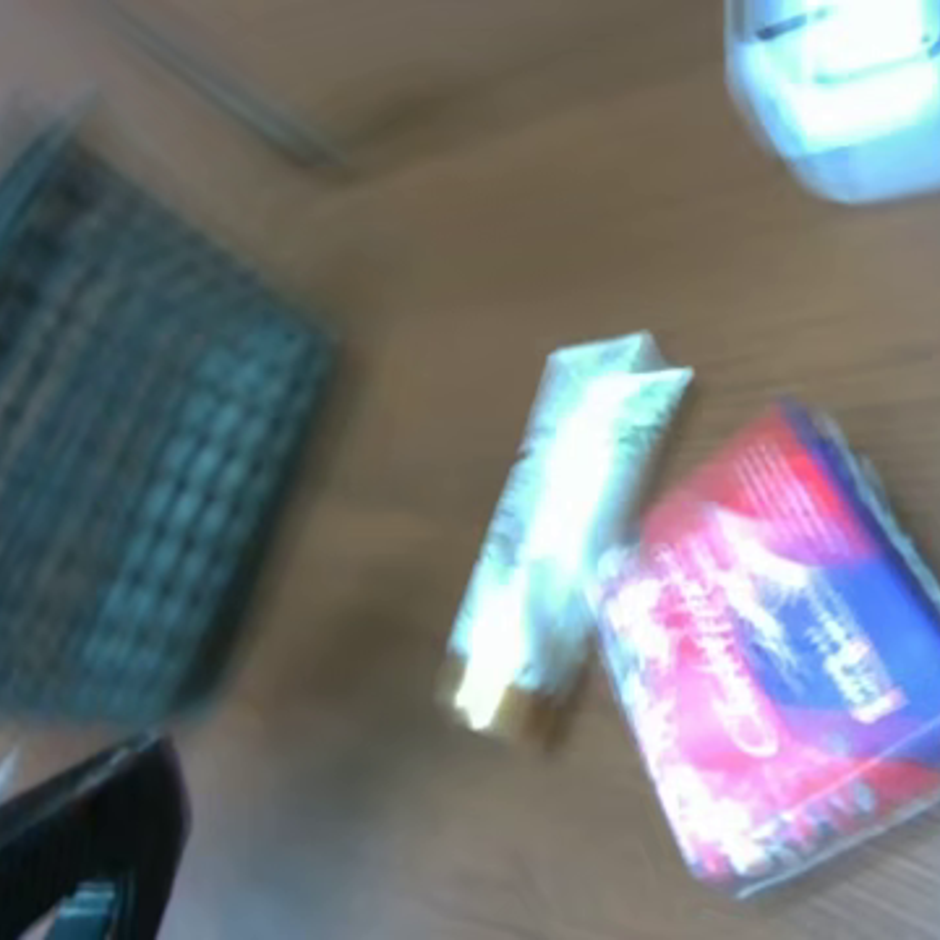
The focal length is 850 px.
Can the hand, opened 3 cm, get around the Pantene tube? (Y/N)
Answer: N
